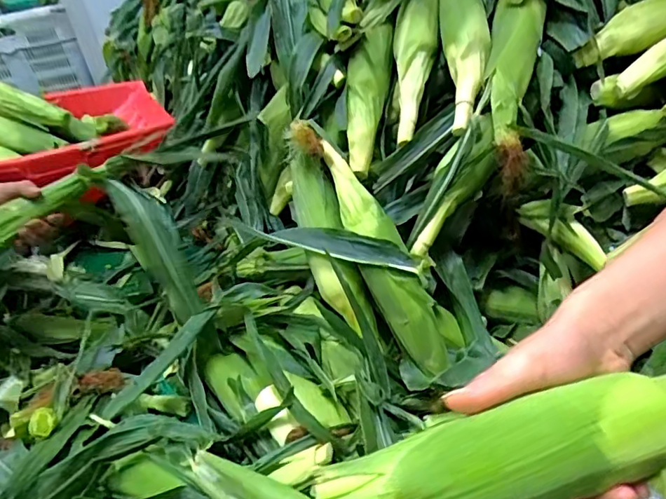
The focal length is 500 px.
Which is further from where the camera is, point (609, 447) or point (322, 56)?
point (322, 56)

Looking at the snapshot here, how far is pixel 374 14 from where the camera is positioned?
0.681m

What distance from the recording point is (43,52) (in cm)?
172.8

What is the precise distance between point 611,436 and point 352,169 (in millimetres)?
447

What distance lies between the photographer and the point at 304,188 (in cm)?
65.9

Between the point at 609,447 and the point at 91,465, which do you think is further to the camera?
the point at 91,465

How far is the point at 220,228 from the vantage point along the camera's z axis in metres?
0.924

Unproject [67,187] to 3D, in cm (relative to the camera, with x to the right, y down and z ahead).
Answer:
(-36.6, -8.6, 69.5)

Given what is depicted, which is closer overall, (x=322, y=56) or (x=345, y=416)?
(x=345, y=416)

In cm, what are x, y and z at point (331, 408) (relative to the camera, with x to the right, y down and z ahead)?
(-0.1, 17.7, 56.1)

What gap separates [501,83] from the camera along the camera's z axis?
569 millimetres

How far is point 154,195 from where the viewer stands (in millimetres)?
1005

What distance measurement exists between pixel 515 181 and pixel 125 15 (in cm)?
118.5

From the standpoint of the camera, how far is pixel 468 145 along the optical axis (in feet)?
1.874

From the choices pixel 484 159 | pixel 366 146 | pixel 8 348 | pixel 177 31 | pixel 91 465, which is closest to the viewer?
pixel 91 465

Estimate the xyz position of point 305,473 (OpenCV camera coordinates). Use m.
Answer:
(-0.026, 0.212, 0.476)

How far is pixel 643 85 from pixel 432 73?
24.7 centimetres

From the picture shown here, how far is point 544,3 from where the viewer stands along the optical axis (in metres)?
0.621

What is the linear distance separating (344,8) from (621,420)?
23.19 inches

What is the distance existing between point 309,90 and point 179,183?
0.439 m

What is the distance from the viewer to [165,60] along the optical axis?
3.530ft

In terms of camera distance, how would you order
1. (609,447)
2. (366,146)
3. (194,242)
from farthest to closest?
(194,242) > (366,146) > (609,447)

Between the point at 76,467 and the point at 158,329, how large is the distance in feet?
0.896
